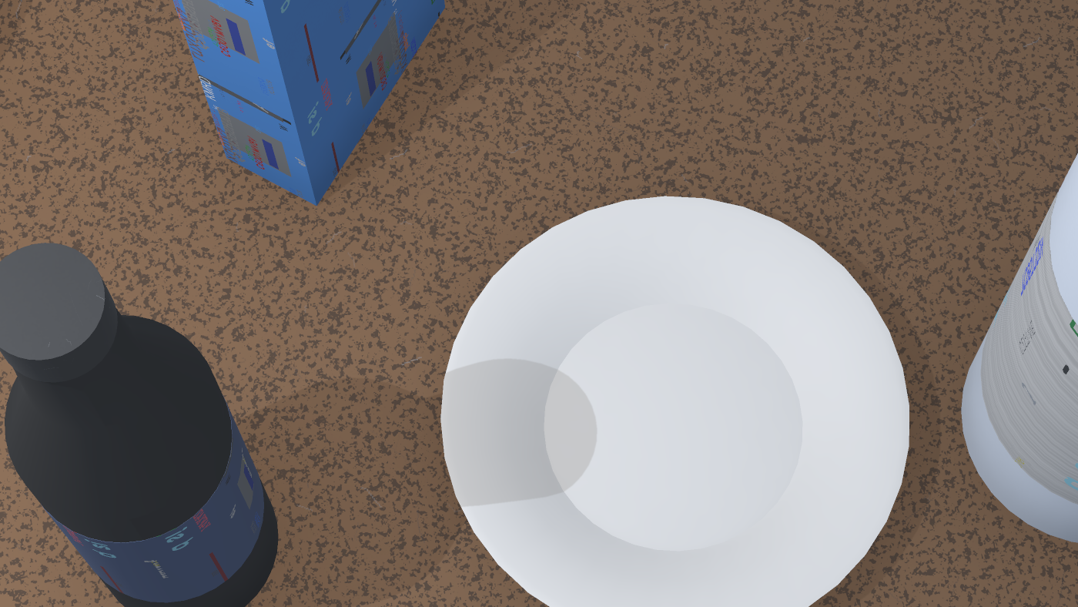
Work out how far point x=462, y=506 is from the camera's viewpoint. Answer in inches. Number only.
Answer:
30.2
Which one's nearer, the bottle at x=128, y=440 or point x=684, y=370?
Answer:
bottle at x=128, y=440
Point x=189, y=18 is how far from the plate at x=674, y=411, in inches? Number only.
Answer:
8.2
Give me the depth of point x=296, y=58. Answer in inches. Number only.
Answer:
28.6
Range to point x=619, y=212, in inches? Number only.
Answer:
31.6
